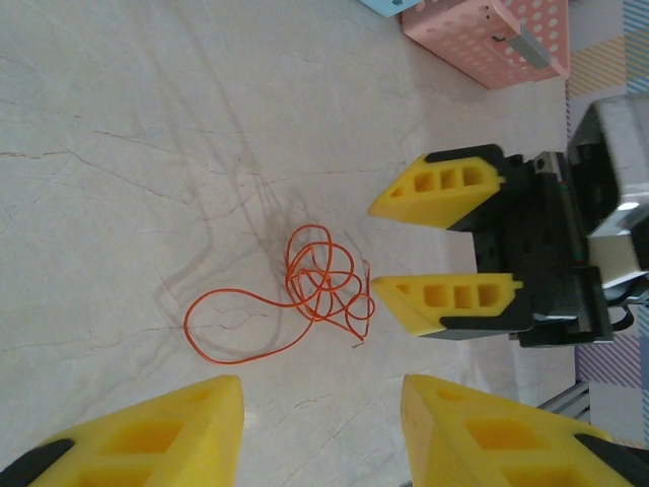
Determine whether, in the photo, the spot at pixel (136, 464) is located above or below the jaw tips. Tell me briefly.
The spot at pixel (136, 464) appears below the jaw tips in the photo.
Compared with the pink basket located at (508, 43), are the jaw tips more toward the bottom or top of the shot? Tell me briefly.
The jaw tips are nearer the bottom of the shot than the pink basket located at (508, 43).
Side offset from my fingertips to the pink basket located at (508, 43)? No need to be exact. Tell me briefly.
Should be 0.17 metres right.
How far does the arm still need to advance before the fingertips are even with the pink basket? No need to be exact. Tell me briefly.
0.33 metres more.
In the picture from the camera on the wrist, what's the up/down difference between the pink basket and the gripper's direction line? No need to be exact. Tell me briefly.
Roughly 0.08 metres up.
